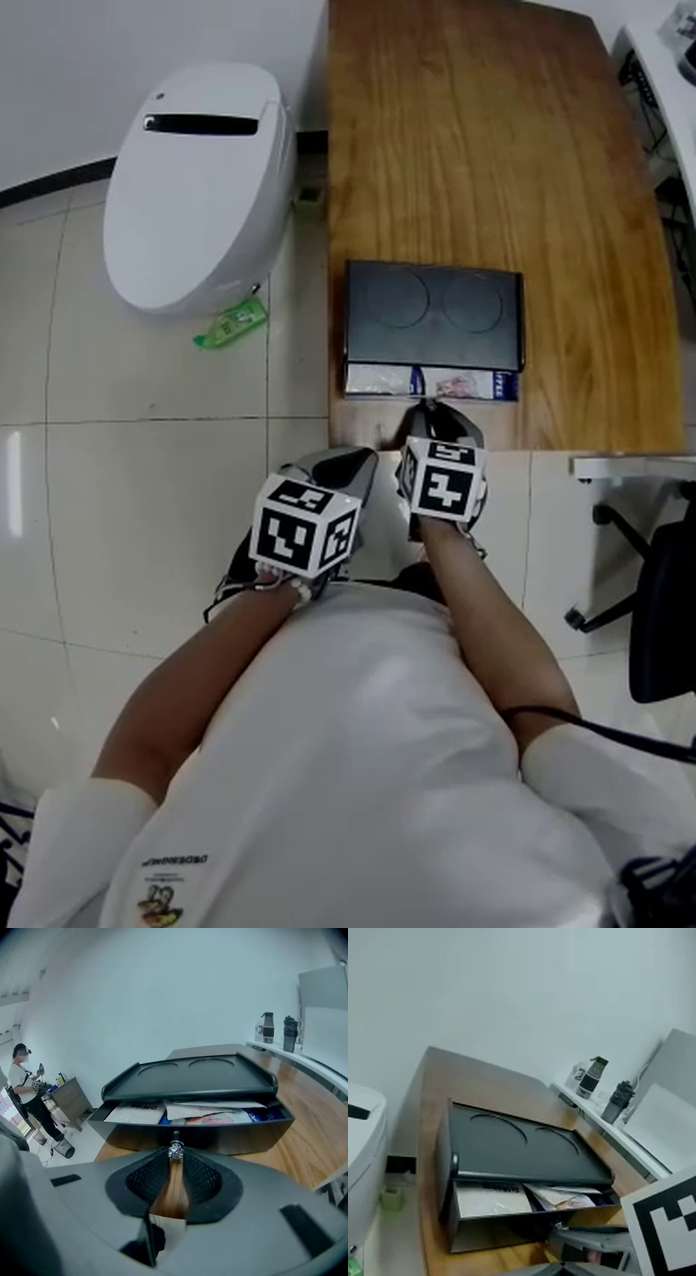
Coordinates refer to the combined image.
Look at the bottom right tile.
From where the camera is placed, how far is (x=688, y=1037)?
3.530ft

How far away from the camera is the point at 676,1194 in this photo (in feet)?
0.255

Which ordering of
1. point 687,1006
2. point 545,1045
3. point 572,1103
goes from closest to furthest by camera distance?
point 572,1103
point 545,1045
point 687,1006

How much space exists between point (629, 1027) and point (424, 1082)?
3.988 feet

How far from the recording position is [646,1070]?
53.28 inches

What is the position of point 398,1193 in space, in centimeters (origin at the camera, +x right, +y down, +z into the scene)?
(-60.8, 39.4, 84.4)

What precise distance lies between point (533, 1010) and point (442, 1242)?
3.348 ft

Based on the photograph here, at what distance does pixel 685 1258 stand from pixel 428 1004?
103.1 cm

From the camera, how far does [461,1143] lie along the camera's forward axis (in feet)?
0.698

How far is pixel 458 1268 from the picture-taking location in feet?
0.471

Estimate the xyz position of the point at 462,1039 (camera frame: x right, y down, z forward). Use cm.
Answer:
(-27.0, -28.8, 94.9)

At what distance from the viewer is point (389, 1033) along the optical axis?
82.1 centimetres

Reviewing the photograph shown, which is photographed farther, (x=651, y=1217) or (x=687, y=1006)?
(x=687, y=1006)

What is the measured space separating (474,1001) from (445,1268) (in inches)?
37.98

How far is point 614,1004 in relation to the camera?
110.2 cm

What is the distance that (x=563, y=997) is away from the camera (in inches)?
39.62

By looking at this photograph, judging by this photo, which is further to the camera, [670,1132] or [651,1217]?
[670,1132]
